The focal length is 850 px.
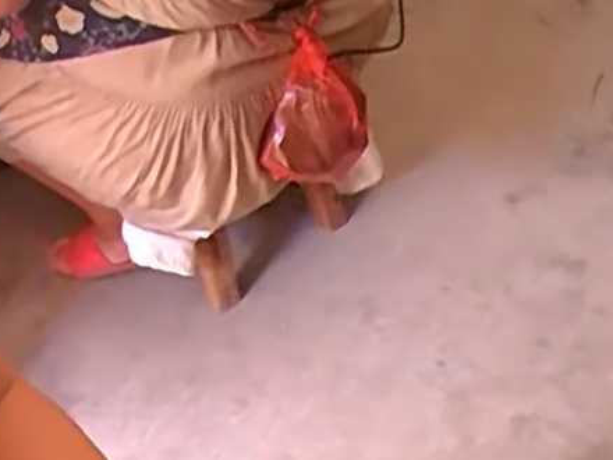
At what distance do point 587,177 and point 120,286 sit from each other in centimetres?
86.2

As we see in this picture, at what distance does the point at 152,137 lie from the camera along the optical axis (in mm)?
1063

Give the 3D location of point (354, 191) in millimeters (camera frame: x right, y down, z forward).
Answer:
(88, -70, 1557)

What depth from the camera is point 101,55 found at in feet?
3.47

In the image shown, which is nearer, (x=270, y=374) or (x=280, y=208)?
(x=270, y=374)

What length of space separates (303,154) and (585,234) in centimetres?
62.7

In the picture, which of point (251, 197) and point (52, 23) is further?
point (251, 197)

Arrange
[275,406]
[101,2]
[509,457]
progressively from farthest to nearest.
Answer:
[275,406] → [509,457] → [101,2]

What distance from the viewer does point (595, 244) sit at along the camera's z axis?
4.802ft

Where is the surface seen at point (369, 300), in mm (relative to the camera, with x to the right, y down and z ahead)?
(105, 117, 1416)

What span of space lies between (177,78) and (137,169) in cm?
14.6

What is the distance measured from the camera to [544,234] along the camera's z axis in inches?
60.27

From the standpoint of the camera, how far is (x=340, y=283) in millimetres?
1449

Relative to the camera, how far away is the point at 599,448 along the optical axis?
3.798 ft

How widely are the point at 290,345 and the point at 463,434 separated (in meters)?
0.33

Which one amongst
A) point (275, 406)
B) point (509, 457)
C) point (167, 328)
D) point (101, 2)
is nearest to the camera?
point (101, 2)

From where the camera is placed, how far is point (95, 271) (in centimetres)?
150.3

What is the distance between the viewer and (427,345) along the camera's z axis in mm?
1329

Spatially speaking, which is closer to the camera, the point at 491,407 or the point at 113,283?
the point at 491,407

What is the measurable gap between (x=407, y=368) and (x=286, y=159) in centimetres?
40.3

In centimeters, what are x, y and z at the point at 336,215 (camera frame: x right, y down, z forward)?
(5.5, -2.7, 155.3)

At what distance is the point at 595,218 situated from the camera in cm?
147.5

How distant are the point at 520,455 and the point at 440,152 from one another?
0.71 meters
